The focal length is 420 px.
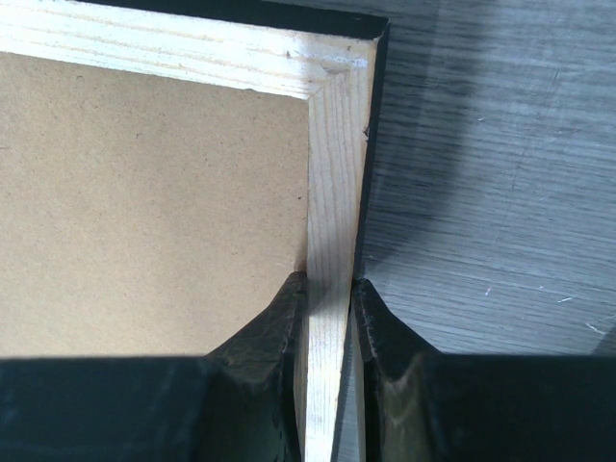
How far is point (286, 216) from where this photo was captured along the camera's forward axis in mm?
136

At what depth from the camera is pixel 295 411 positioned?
9.5 centimetres

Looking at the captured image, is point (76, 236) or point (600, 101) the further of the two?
point (76, 236)

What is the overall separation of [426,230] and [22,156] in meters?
0.140

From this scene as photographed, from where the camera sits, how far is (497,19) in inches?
3.54

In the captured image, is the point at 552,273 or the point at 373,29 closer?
the point at 373,29

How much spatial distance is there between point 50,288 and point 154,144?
0.379 feet

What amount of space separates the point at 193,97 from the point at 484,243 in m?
0.097

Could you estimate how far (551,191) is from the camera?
0.111 metres

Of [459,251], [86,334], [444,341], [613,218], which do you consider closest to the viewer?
[613,218]

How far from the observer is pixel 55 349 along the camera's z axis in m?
0.246

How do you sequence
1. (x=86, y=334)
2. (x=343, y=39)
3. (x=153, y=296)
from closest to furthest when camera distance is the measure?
1. (x=343, y=39)
2. (x=153, y=296)
3. (x=86, y=334)

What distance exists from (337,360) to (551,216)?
0.093m

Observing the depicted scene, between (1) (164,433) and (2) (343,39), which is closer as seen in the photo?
(1) (164,433)

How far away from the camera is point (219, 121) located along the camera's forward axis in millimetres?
120

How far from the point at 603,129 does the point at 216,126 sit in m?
0.102

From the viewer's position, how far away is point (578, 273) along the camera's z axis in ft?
0.411

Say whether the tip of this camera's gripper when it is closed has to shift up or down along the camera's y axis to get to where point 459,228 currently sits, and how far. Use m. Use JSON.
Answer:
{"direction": "up", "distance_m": 0.021}

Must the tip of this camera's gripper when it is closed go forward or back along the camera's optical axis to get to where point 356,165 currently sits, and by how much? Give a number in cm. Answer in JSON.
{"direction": "back", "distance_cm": 4.2}

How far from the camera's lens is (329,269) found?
133 mm

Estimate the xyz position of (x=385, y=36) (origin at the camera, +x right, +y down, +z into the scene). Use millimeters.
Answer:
(18, -44, 93)

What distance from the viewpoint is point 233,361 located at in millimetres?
75

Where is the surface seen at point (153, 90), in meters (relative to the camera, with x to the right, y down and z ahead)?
(-0.042, -0.039, 0.119)

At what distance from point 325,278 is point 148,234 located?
70mm

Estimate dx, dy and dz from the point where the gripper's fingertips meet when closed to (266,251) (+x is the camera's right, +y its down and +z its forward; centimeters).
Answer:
(-2.4, -1.3, 0.0)

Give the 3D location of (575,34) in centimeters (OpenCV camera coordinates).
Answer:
(5.9, -4.3, 8.7)

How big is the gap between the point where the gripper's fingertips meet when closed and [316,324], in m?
0.016
